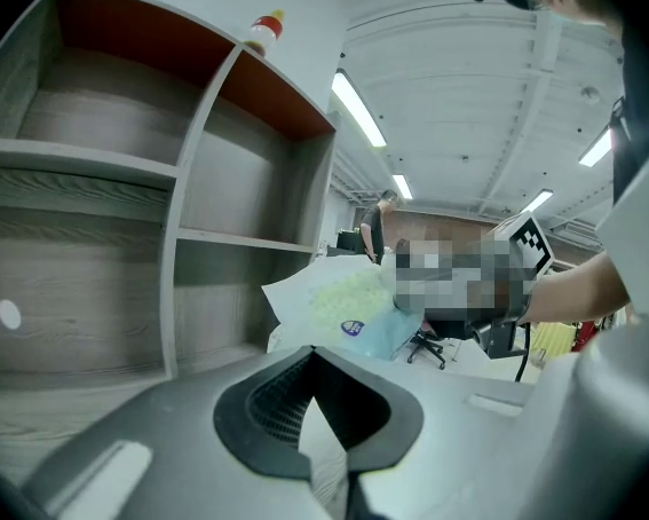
Looking through the camera, pixel [182, 258] is about 26.0 centimeters away.
Pixel [432, 365] has a depth from the camera of 156.9 centimeters.
The picture puts pixel [451, 189] at a depth of 332.8 centimeters.
Of pixel [387, 125] and pixel [324, 202], the shallower in depth is pixel [324, 202].
The distance of pixel [215, 284] from pixel [182, 258] is about 9.0 centimeters.
The z-distance from the camera to pixel [215, 284] is 32.4 centimeters.
Judging by eye, pixel [199, 318] is 30.2 centimeters from the camera.
